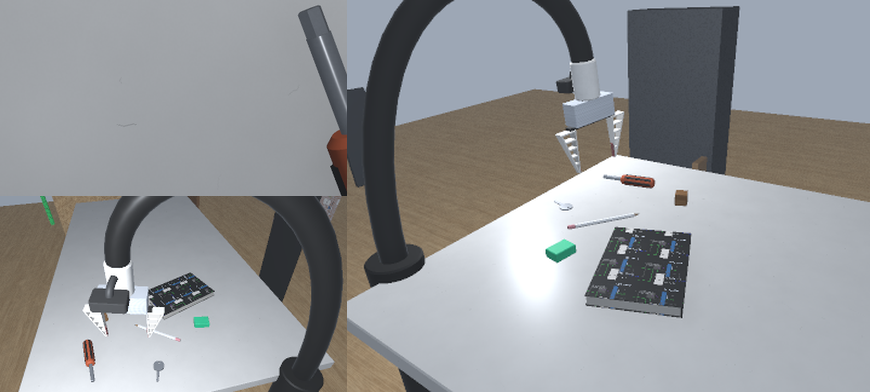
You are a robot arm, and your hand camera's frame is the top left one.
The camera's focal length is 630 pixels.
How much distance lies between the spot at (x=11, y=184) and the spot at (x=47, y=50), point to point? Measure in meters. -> about 0.050 m
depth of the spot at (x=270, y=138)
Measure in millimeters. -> about 239 mm
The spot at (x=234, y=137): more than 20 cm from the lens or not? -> yes
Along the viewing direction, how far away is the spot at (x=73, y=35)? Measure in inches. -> about 8.9 in
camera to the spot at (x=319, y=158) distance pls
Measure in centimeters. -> about 24.3 cm
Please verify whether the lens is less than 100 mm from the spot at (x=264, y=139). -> no
